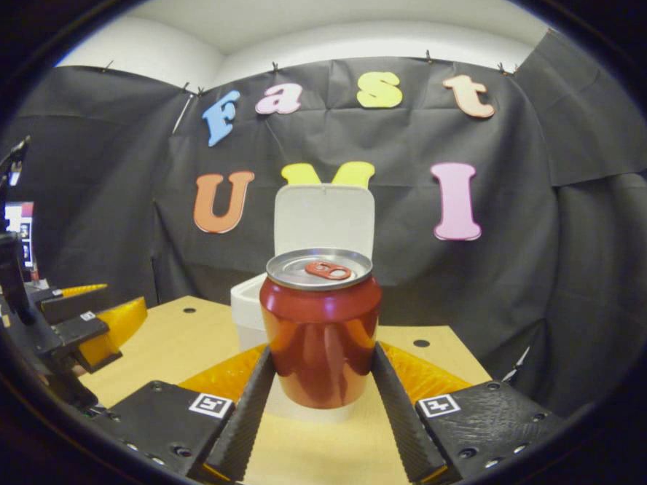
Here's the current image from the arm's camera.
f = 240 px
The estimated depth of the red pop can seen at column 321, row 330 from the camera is 9.2 centimeters.
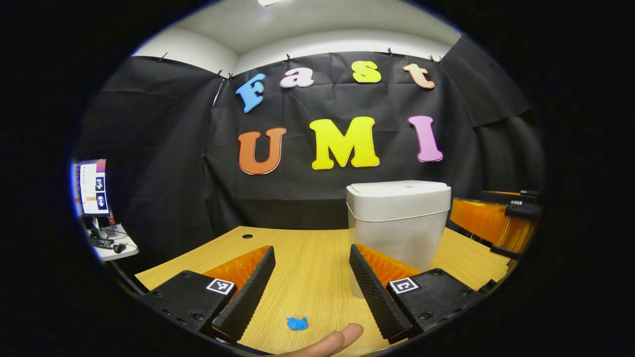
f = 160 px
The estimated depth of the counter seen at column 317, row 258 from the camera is 45.7 centimeters.
